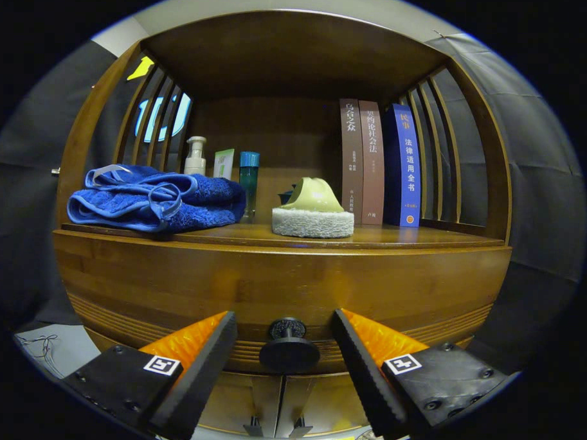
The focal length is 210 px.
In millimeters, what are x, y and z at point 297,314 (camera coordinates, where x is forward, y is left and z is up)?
(132, -3, -75)

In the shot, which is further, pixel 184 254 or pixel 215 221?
pixel 215 221

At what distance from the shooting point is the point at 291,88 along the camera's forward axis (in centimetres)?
43.4

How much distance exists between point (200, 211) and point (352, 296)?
0.481ft

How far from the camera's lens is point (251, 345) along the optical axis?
129mm

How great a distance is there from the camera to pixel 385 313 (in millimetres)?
137

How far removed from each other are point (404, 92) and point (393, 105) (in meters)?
0.140

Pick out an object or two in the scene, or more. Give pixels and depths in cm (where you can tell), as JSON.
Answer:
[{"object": "shut brown wooden drawer", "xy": [281, 293], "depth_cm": 13.0}, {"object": "blue towel", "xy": [155, 198]}]

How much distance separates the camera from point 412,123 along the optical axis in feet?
1.022

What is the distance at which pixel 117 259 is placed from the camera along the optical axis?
121 mm

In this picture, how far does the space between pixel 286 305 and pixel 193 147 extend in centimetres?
39.3

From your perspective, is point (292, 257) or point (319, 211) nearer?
point (292, 257)

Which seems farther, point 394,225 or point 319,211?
point 394,225

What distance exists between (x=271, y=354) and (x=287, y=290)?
0.049 meters

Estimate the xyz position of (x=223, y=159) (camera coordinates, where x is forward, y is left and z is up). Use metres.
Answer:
(0.390, 0.139, 0.141)

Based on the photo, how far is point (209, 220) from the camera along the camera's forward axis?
0.602ft

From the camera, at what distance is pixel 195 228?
6.57 inches

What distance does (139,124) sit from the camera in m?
0.263
